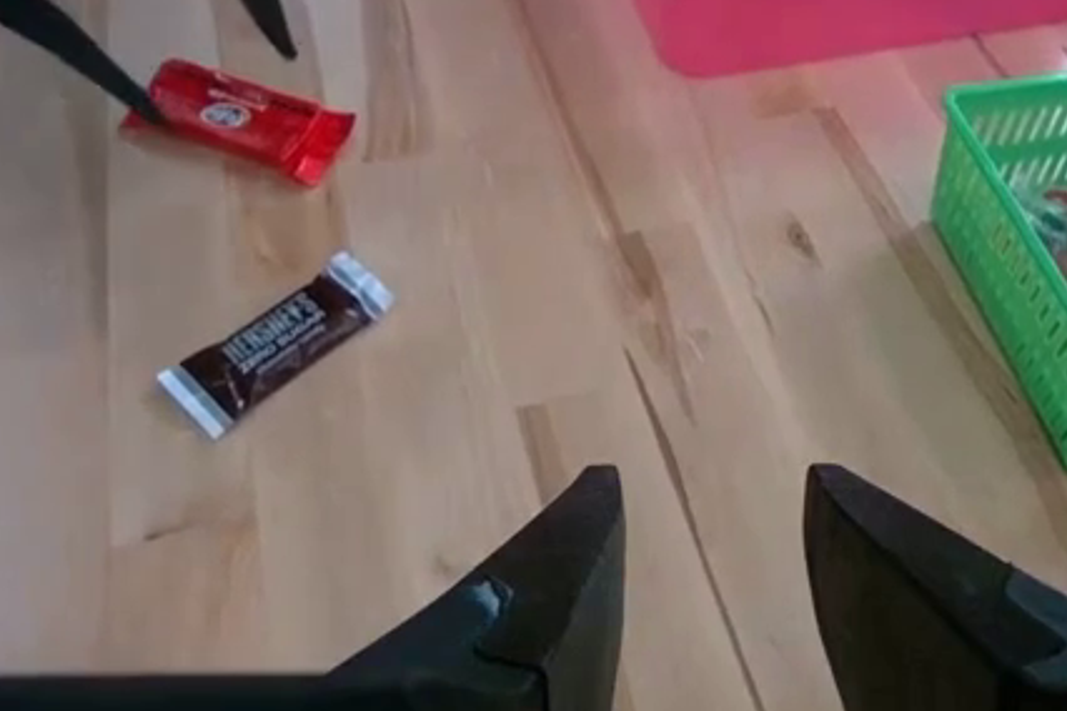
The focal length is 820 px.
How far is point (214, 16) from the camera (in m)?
0.374
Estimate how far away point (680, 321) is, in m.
0.307
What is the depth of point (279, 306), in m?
0.289
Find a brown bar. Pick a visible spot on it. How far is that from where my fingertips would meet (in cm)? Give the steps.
Where the fingertips would meet: pixel (735, 510), depth ≈ 10.9 cm
Brown bar: pixel (229, 374), depth ≈ 27.5 cm
Ahead = object depth - fingertip depth = 27.5 - 10.9 = 16.6 cm
Right of the fingertips ≈ -15.5 cm
Down from the fingertips ≈ -1.7 cm
Distance = √(ahead² + right² + down²) = √(16.6² + (-15.5)² + (-1.7)²) = 22.8 cm
